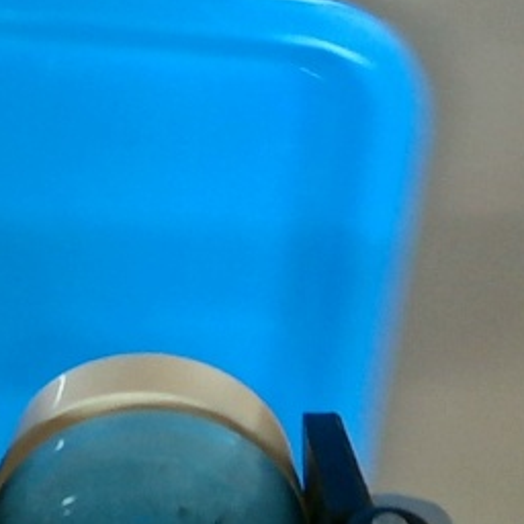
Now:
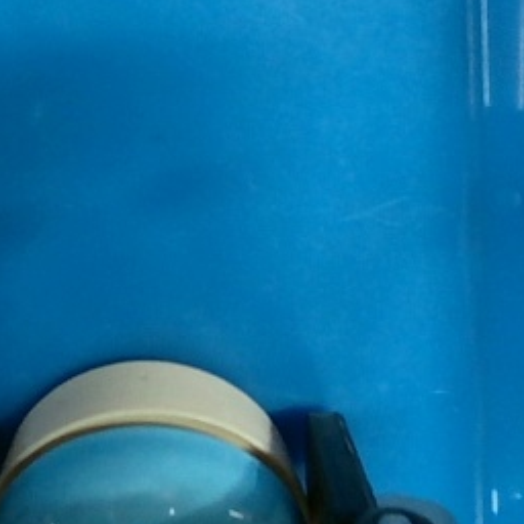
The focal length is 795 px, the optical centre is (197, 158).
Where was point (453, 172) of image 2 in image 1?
[278, 347]
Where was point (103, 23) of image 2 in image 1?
[120, 247]
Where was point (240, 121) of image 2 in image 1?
[177, 303]
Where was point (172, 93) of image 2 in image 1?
[147, 284]
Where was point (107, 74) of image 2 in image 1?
[117, 270]
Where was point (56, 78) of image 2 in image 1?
[92, 267]
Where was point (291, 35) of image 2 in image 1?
[210, 270]
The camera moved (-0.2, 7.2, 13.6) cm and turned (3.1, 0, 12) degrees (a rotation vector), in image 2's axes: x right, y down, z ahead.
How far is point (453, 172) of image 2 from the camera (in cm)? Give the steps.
Same point in image 1: (278, 347)
Lens distortion: small
Without the rotation = (278, 347) rotated by (-3.1, 0, -12) degrees = (322, 371)
Shift in y = 371 - 172 = 199 px
Pixels from centre = 371 - 158 = 213 px
Depth = (focal length * move down - pixels from centre * move ahead) / shift = (795 * 7.2 - 213 * 13.6) / 199 = (5724 - 2896.8) / 199 = 2827.2 / 199 = 14.2 cm
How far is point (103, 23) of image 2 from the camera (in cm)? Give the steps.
Same point in image 1: (120, 247)
Lens distortion: small
Without the rotation = (120, 247) rotated by (-3.1, 0, -12) degrees = (144, 305)
Shift in y = 305 - 23 = 282 px
Pixels from centre = 305 - 158 = 147 px
Depth = (focal length * move down - pixels from centre * move ahead) / shift = (795 * 7.2 - 147 * 13.6) / 282 = (5724 - 1999.2) / 282 = 3724.8 / 282 = 13.2 cm
